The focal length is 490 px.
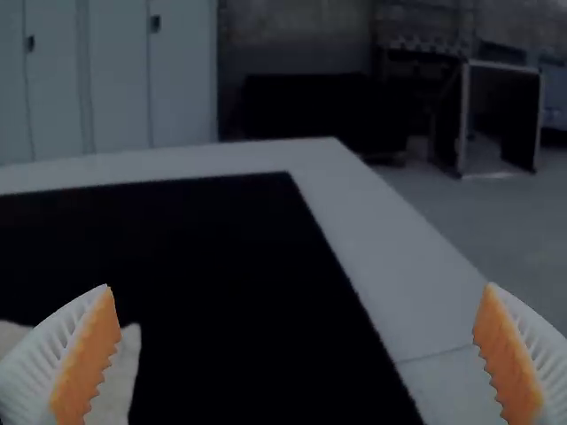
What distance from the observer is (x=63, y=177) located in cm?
93.3

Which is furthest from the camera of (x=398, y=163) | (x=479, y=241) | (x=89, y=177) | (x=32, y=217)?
(x=398, y=163)

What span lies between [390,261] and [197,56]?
2.630 metres

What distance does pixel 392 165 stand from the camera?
11.977 feet

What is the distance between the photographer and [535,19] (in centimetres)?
411.4

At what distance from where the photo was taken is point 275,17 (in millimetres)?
3870

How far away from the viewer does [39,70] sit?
8.929 ft

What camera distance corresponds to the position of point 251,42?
3.932 m

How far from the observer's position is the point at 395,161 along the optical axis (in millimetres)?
3737

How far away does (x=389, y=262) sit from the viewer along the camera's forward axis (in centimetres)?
65.0

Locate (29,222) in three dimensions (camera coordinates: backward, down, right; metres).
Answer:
(-0.698, 0.002, -0.427)

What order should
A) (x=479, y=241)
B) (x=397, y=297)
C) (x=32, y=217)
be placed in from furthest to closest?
(x=479, y=241), (x=32, y=217), (x=397, y=297)

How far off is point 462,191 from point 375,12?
1.876 m

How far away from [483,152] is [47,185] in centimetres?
385.2

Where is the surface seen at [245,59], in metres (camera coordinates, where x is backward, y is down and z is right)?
(-3.988, -1.386, -0.377)

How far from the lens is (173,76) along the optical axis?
2946mm

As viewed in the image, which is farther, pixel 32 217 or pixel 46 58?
pixel 46 58

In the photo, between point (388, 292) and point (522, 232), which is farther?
point (522, 232)

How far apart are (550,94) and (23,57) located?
4.212 metres

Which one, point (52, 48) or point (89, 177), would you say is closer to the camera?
point (89, 177)

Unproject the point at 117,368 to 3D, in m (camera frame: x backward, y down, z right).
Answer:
(-0.406, 0.135, -0.158)

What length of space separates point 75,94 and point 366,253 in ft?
9.268

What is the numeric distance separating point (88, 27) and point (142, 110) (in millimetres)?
708
